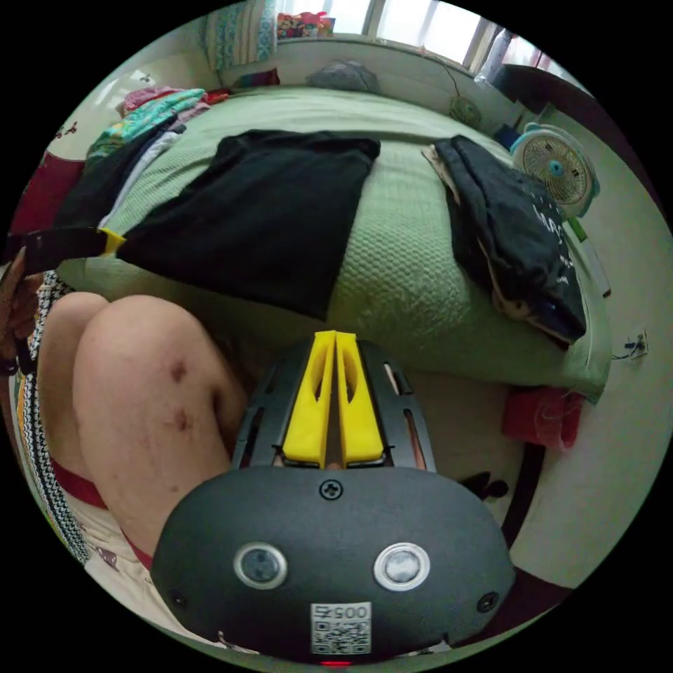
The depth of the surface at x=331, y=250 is 17.5 centimetres.
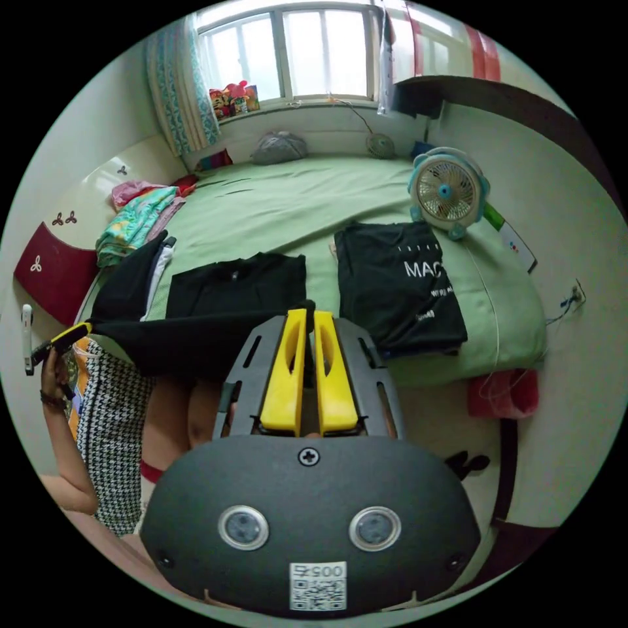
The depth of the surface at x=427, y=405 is 70.0 centimetres.
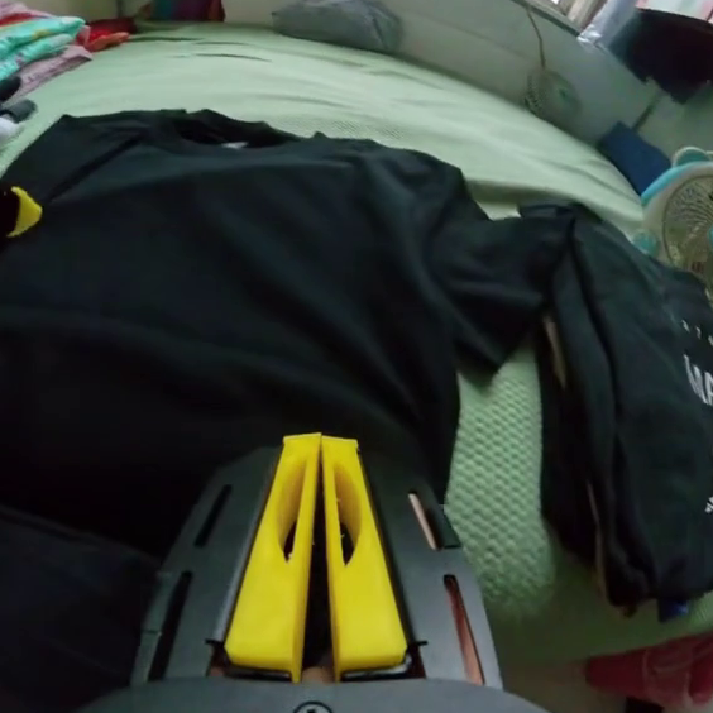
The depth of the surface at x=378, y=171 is 30.3 centimetres.
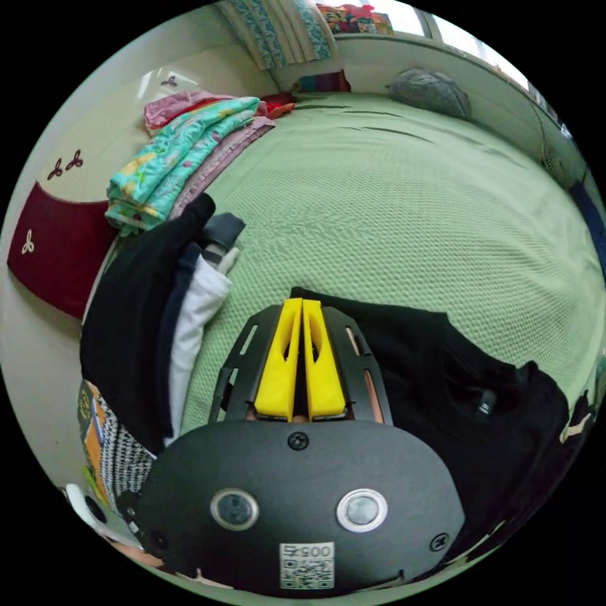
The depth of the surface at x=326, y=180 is 24.2 centimetres.
